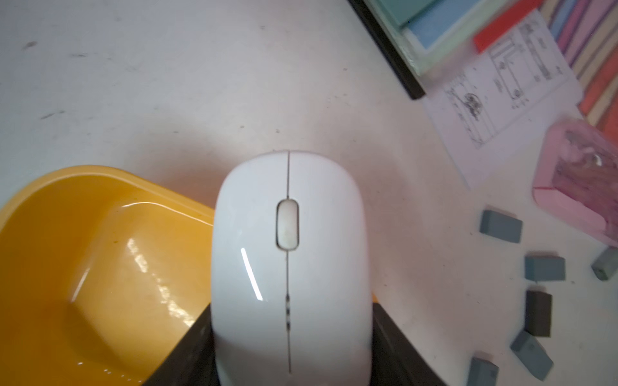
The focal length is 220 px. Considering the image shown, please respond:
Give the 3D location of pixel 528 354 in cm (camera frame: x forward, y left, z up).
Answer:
(25.4, -26.6, -17.7)

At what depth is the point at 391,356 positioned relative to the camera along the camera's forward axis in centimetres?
6.4

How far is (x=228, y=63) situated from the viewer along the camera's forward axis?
0.203 m

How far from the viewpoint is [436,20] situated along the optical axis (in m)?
0.208

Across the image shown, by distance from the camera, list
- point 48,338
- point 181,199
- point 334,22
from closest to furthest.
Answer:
point 181,199 → point 48,338 → point 334,22

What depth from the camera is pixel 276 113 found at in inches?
8.27

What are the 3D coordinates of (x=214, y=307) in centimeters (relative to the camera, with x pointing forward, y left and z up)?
(7.8, 3.1, -3.8)

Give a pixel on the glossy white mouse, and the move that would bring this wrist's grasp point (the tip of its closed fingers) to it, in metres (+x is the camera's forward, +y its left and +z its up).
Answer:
[291,267], offset (-0.020, 0.004, 0.026)

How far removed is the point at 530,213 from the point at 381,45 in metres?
0.263

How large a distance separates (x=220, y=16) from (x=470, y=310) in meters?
0.390

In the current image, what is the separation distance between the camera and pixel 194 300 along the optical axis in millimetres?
189

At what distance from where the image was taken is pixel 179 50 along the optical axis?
0.195 m

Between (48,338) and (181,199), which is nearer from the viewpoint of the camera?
(181,199)

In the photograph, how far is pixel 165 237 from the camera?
18.6 centimetres

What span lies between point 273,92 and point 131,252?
0.594ft

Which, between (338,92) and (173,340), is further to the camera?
(338,92)

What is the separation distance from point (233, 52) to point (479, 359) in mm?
404

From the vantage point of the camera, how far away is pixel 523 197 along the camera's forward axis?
265mm
